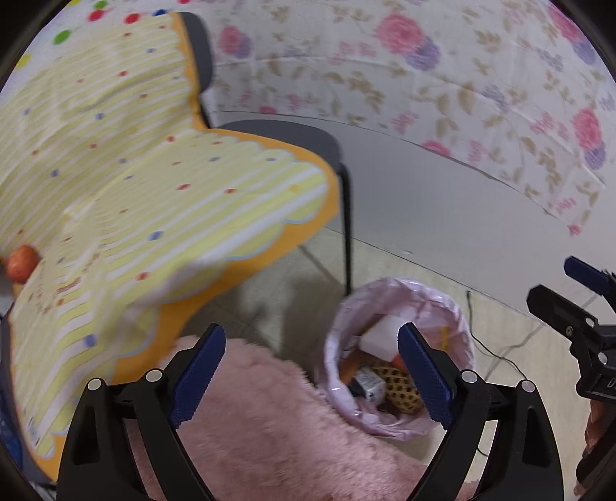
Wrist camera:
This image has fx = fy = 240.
Under 100 cm from the camera, the point at (273, 267)?
Yes.
Under 30 cm from the camera, the point at (273, 304)?
No.
Under 4 cm from the camera, the point at (205, 370)?
No.
Under 10 cm from the camera, the point at (234, 252)?
No.
